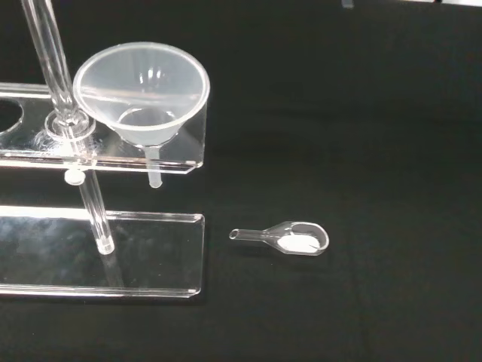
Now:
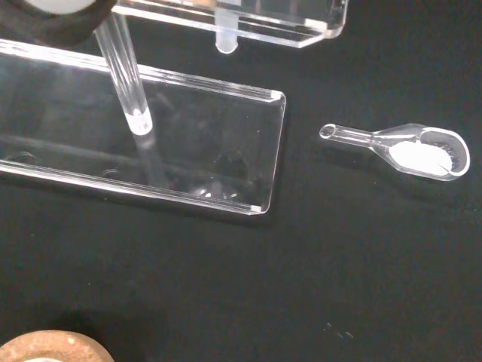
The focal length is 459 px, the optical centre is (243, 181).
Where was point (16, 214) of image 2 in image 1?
[20, 321]
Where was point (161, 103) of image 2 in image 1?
[119, 232]
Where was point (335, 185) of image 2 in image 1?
[244, 268]
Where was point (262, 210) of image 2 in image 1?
[196, 291]
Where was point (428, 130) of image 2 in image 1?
[295, 224]
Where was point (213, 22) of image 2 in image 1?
[145, 167]
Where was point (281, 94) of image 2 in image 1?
[201, 215]
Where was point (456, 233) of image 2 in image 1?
[329, 288]
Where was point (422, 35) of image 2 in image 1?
[288, 169]
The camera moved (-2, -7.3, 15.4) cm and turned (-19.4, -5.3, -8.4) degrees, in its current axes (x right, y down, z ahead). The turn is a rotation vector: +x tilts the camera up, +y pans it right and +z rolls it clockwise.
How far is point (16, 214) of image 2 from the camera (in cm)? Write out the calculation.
Same point in image 1: (20, 321)
Lens distortion: small
With the camera's turn undone = (20, 321) rotated by (19.4, 5.3, 8.4) degrees = (71, 131)
Parallax in y = 131 − 214 = -83 px
Pixels from centre = 131 − 181 = -50 px
Depth = (focal length × move down − pixels from centre × move ahead) ÷ parallax = (459 × (-7.3) − (-50) × 15.4) ÷ (-83) = (-3350.7 − (-770)) ÷ (-83) = -2580.7 ÷ (-83) = 31.1 cm
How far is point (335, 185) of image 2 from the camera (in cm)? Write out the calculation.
Same point in image 1: (244, 268)
Lens distortion: small
With the camera's turn undone = (244, 268) rotated by (19.4, 5.3, 8.4) degrees = (285, 114)
Parallax in y = 114 − 185 = -71 px
Pixels from centre = 114 − 181 = -67 px
Depth = (focal length × move down − pixels from centre × move ahead) ÷ parallax = (459 × (-7.3) − (-67) × 15.4) ÷ (-71) = (-3350.7 − (-1031.8)) ÷ (-71) = -2318.9 ÷ (-71) = 32.7 cm
